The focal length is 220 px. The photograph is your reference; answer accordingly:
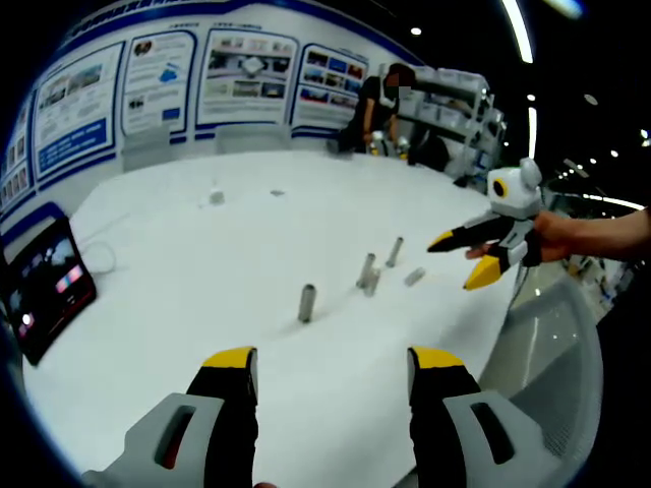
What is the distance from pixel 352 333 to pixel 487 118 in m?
3.333

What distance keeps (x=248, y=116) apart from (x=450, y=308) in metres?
2.251

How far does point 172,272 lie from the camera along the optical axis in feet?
0.873

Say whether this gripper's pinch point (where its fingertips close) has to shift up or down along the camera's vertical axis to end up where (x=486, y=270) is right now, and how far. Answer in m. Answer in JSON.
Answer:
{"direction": "up", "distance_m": 0.037}

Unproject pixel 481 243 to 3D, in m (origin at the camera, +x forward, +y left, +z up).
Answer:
(0.266, -0.229, 0.009)

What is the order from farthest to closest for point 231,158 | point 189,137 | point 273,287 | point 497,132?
1. point 497,132
2. point 189,137
3. point 231,158
4. point 273,287

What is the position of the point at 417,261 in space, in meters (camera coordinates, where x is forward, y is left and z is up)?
(0.407, -0.177, -0.025)

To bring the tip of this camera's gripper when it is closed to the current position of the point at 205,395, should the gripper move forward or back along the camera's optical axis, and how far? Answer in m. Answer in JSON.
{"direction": "back", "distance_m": 0.061}

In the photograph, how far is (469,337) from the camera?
261 mm

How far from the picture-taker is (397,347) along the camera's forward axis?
0.241 m

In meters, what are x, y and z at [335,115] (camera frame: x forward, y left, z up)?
(2.298, -0.077, 1.648)

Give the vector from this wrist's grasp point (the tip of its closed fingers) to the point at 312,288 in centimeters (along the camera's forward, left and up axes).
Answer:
(11.3, 2.1, 1.7)

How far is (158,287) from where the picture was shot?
0.237 m

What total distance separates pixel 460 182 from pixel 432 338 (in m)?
1.474

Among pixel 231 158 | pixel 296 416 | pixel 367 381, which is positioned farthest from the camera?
pixel 231 158

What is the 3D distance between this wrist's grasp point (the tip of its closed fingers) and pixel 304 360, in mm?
118

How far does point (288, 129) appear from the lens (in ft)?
3.453

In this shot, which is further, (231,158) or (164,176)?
(231,158)

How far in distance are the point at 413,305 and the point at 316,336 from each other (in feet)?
0.520

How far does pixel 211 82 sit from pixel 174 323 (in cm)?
212.5

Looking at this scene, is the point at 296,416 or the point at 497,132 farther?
the point at 497,132

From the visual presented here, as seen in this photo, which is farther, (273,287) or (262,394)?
(273,287)

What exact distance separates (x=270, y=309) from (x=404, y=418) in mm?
205

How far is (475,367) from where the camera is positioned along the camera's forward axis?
216mm

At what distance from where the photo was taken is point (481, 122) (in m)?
2.081

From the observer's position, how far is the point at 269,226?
1.370 feet

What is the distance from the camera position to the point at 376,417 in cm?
16.5
